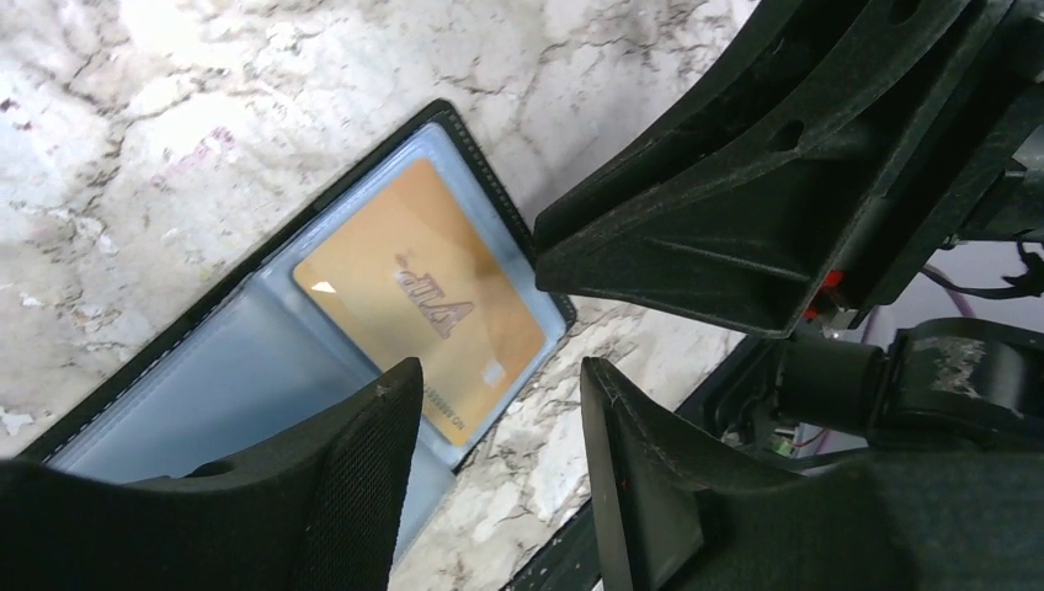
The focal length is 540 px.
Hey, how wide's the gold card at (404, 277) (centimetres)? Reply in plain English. The gold card at (404, 277) is roughly 5.4 cm across.
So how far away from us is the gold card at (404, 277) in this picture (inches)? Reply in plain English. The depth of the gold card at (404, 277) is 6.5 in.
